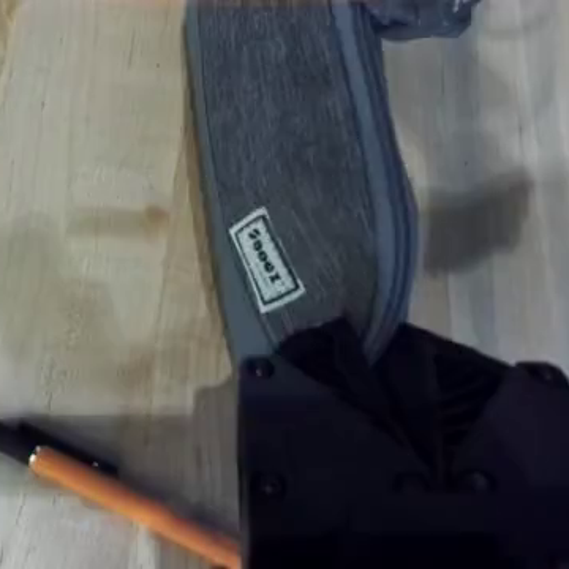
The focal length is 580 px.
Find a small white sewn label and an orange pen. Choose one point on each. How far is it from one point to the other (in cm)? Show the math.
Small white sewn label: pixel (278, 286), depth ≈ 22.1 cm
Orange pen: pixel (57, 460), depth ≈ 22.0 cm
Difference across the image ≈ 10.8 cm
Depth difference = 22.1 - 22.0 = 0.1 cm
Distance = √(difference across the image² + depth difference²) = √(10.8² + 0.1²) = 10.8 cm
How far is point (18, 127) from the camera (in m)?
0.27
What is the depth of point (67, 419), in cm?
23.5
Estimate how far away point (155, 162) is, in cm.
27.8
